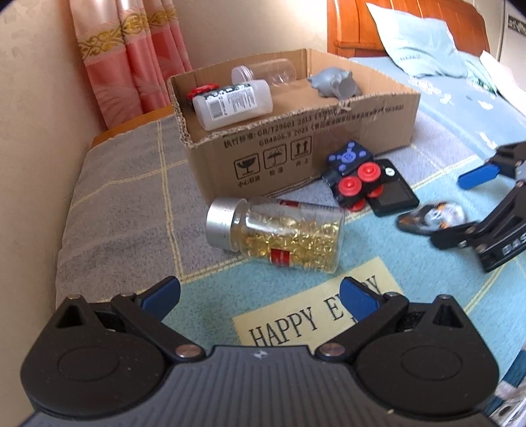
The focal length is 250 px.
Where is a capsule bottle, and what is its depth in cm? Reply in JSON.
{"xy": [282, 235], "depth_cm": 15.5}
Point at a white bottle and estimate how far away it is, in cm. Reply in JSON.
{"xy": [231, 103], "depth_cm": 24.8}
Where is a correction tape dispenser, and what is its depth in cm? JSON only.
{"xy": [431, 216], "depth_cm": 17.7}
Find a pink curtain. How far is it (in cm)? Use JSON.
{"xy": [131, 55], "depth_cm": 36.8}
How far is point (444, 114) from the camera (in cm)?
54.4
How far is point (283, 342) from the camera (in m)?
0.15
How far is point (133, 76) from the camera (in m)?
0.41
